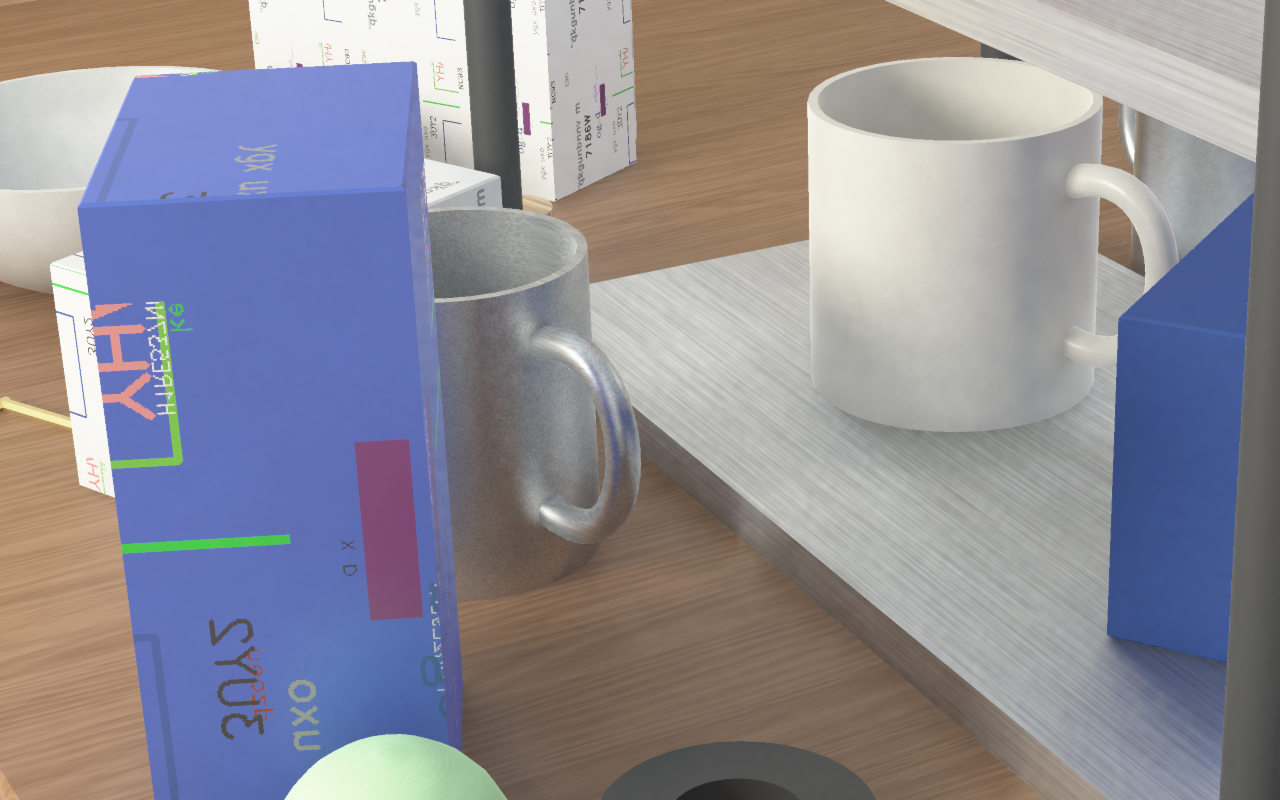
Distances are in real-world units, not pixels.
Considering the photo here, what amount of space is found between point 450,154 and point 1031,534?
42.3 centimetres

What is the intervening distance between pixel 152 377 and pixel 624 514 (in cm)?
19.5

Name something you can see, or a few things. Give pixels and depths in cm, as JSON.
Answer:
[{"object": "box", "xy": [274, 419], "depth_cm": 57.8}]

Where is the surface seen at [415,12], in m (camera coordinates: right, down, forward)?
(-0.093, -0.160, 1.087)

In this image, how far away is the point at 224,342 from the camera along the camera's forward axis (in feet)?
1.872

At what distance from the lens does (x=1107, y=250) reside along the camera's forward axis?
3.297 ft

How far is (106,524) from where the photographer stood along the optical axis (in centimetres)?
81.8

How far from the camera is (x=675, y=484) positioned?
0.829 metres

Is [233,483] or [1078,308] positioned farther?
[1078,308]

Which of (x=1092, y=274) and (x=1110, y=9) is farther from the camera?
(x=1092, y=274)

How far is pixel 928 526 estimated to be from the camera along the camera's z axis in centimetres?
76.1

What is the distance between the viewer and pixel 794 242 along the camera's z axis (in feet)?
3.367

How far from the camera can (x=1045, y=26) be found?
0.582 metres

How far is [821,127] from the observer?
2.663 ft

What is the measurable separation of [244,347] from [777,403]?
0.305m

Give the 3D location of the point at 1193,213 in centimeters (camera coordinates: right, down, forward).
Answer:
(19.6, -6.6, 93.2)

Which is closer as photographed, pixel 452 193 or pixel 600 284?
pixel 452 193

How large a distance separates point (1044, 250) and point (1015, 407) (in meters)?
0.051
